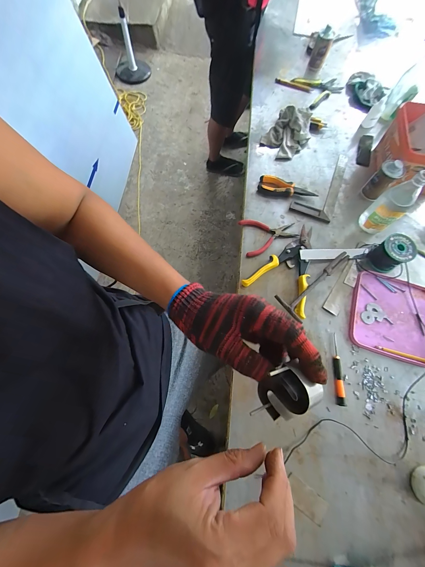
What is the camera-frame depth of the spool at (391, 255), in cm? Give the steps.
Opposite edges: (366, 269), (416, 245)
Actual span across the view ~ 13.0 cm
Span in the image = sqrt((416 - 366)**2 + (269 - 245)**2) = 55 px
Focal length ~ 230 px
Distance from the camera = focal length * actual span / span in the image = 230 * 13.0 / 55 = 54.4 cm
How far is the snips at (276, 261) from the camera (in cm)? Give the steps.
Opposite edges: (303, 224), (302, 319)
Actual span across the view ~ 22.6 cm
Span in the image = sqrt((303 - 302)**2 + (319 - 224)**2) = 95 px
Distance from the camera = focal length * actual span / span in the image = 230 * 22.6 / 95 = 54.7 cm
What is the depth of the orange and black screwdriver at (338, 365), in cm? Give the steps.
Opposite edges: (334, 333), (341, 406)
Actual span across the view ~ 15.5 cm
Span in the image = sqrt((341 - 334)**2 + (406 - 333)**2) = 73 px
Distance from the camera = focal length * actual span / span in the image = 230 * 15.5 / 73 = 48.8 cm
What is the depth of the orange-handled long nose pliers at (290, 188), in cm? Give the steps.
Opposite edges: (258, 183), (318, 196)
Actual span across the view ~ 16.8 cm
Span in the image = sqrt((318 - 258)**2 + (196 - 183)**2) = 61 px
Distance from the camera = focal length * actual span / span in the image = 230 * 16.8 / 61 = 63.3 cm
